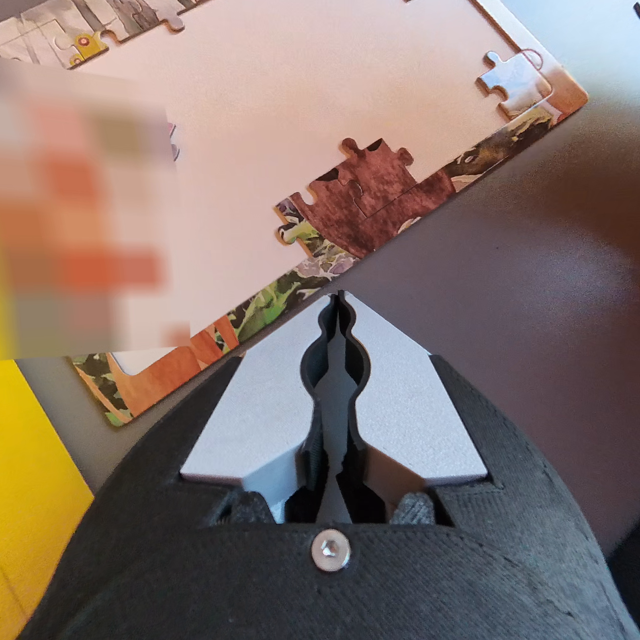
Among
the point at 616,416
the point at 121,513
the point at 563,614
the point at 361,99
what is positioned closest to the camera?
the point at 563,614

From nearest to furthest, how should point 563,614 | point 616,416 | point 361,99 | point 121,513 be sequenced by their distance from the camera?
point 563,614 < point 121,513 < point 616,416 < point 361,99

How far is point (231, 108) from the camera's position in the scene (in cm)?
17.6

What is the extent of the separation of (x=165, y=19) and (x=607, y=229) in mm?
265

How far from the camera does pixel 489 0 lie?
18.9 centimetres

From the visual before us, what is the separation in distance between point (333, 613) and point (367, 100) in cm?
21.0

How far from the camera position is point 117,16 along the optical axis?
186mm

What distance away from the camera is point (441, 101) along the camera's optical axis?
0.582 ft

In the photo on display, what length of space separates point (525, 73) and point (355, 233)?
14.1cm

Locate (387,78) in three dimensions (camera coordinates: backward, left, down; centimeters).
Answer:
(-18.0, -3.9, -13.5)

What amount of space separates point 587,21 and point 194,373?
0.30 meters

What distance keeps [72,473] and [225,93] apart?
195 millimetres

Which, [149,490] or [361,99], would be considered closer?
[149,490]

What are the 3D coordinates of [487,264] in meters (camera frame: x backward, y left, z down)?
(-0.160, -0.087, -0.029)

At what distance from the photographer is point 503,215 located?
16.5cm

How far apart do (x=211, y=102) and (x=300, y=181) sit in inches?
2.55

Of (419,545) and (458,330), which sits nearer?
(419,545)

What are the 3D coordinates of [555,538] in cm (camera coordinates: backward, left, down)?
(-5.2, -4.0, 3.7)

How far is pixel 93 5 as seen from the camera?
0.616ft

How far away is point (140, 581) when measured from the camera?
0.159 feet

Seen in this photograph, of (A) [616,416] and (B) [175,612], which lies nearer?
(B) [175,612]

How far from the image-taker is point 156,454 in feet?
0.23

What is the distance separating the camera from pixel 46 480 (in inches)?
4.97
